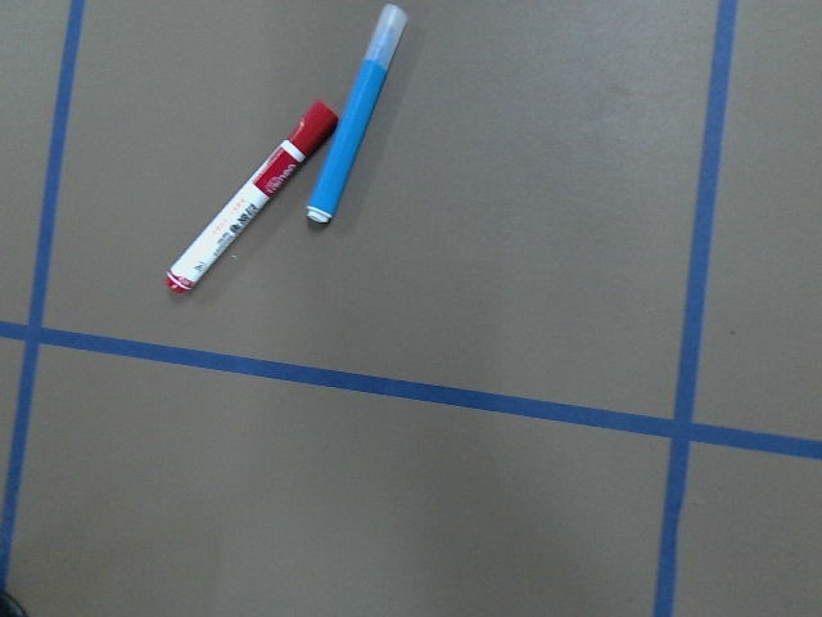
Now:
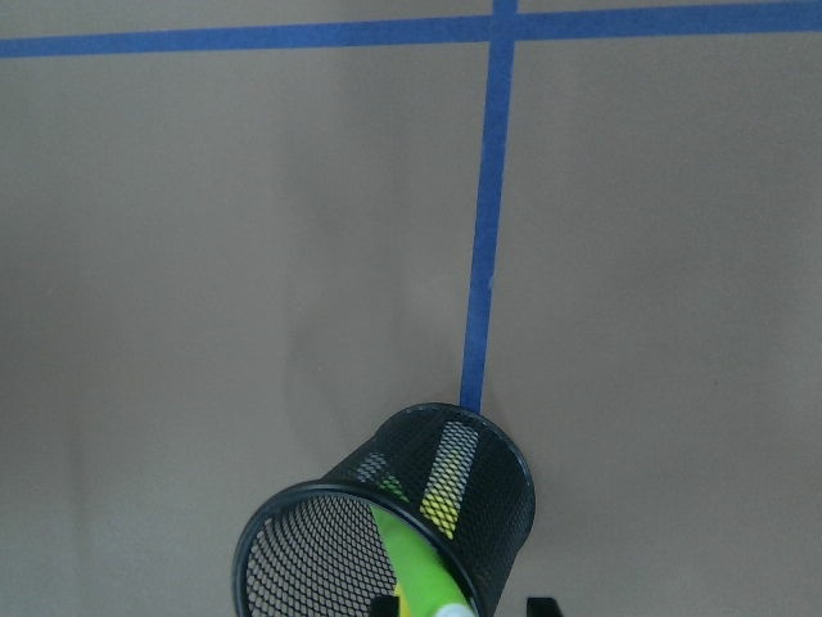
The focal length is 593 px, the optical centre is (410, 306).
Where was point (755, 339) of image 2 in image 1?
[141, 538]
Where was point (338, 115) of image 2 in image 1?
out of view
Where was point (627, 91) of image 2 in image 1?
[81, 379]
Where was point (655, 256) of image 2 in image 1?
[91, 481]
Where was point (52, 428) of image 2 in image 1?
out of view
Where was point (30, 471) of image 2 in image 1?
out of view
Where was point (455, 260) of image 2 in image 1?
out of view
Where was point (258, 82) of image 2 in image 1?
out of view
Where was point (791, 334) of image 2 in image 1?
[160, 536]
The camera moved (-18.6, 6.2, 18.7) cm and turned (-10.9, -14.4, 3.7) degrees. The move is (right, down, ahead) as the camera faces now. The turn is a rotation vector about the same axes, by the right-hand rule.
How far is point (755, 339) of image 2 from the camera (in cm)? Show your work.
Same point in image 1: (141, 538)
Lens distortion: small
With the camera's turn undone = (141, 538) rotated by (10.9, 14.4, -3.7) degrees = (325, 414)
Parallax in x = 325 - 755 = -430 px
Pixels from centre = 325 - 410 = -85 px
Depth = (focal length * move right - pixels from centre * move ahead) / parallax = (593 * (-18.6) - (-85) * 18.7) / (-430) = (-11029.8 - (-1589.5)) / (-430) = -9440.3 / (-430) = 22.0 cm
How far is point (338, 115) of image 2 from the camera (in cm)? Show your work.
Same point in image 1: out of view, so can't triangulate
Depth ~ 26.6 cm
